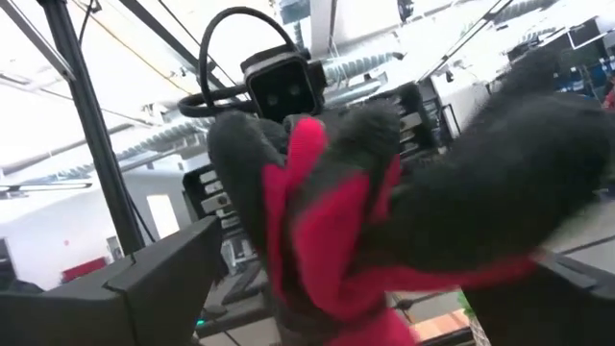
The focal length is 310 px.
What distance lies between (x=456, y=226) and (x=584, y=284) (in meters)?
0.03

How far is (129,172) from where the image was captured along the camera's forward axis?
5.55m

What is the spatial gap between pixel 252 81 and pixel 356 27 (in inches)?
180.82

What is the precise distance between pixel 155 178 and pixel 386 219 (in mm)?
6232

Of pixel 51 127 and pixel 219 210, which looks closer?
pixel 219 210

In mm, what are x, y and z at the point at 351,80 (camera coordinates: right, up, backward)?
(760, 1564, -5107)

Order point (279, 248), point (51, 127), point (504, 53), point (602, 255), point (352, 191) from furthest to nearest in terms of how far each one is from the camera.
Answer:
point (504, 53)
point (51, 127)
point (602, 255)
point (279, 248)
point (352, 191)

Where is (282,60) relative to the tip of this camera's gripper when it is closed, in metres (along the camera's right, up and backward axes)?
(-0.028, 0.105, -0.123)

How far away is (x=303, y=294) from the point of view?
108mm

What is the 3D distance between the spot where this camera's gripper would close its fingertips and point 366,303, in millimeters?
29

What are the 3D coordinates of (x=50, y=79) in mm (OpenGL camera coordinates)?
(-2863, 1081, -3459)

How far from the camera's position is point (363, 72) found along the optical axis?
16.430 feet

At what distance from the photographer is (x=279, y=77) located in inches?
9.23

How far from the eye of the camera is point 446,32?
474.3cm

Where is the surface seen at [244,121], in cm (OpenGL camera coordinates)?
(-2.0, 1.7, -10.1)

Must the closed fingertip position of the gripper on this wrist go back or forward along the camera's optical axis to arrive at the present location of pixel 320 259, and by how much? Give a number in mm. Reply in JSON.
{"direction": "back", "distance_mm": 22}

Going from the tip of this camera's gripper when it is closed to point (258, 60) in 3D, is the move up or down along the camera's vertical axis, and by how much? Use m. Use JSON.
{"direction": "up", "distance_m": 0.115}

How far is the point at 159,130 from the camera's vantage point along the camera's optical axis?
5.02 meters

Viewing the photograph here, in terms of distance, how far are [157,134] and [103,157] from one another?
488.3 cm

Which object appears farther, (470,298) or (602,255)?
(602,255)

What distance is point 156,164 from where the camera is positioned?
5.71 metres

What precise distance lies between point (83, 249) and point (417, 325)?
546.6 centimetres

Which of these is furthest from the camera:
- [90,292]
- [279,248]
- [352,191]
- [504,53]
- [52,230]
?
[504,53]

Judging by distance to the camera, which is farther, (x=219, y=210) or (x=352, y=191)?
(x=219, y=210)

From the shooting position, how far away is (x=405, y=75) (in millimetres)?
5133

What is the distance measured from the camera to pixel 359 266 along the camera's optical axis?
0.09 meters

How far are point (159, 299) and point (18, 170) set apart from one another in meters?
6.09
